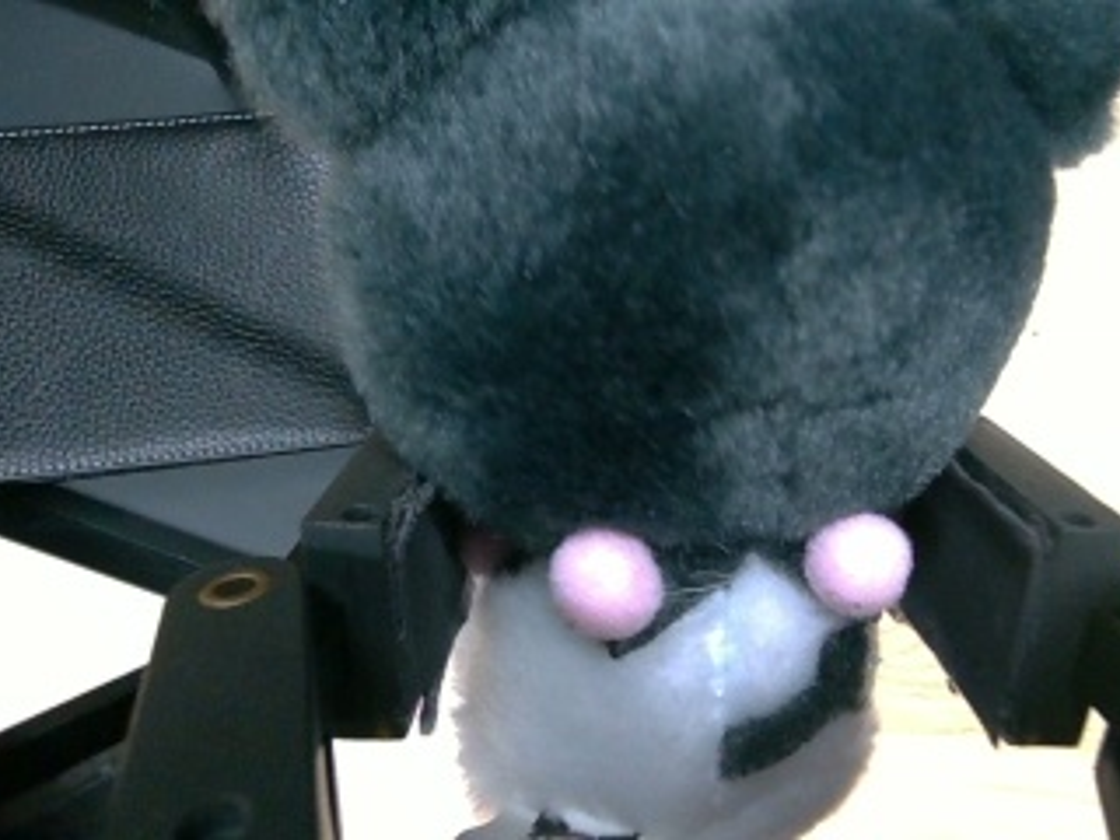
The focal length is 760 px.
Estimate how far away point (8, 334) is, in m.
0.201
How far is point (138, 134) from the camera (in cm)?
20.8
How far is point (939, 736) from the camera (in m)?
0.224
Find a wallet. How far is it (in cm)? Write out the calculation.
Position in the image: (138, 327)
Endpoints: (134, 124), (156, 462)
Size in the image = √((156 - 134)² + (462 - 124)²) = 339 px
True size ≈ 9.4 cm
Depth = focal length × true size / size in the image = 760 × 9.4 / 339 = 21.1 cm
